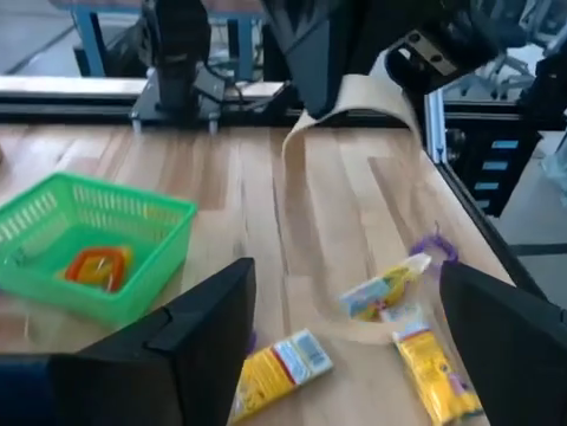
Q: Pick the farther one: pixel (222, 385) or pixel (119, 30).
(A) pixel (119, 30)
(B) pixel (222, 385)
A: (A) pixel (119, 30)
Q: Does the camera see pixel (350, 407) from a shorter distance than pixel (170, 130)?
(A) Yes
(B) No
A: (A) Yes
Q: How much distance separates the camera from pixel (325, 141)?
(A) 3.565 metres
(B) 1.051 metres
(C) 0.571 metres
(D) 1.936 metres
A: (C) 0.571 metres
Q: What's the distance from my viewpoint to pixel (332, 253)?
(A) 0.382 metres
(B) 0.175 metres
A: (A) 0.382 metres
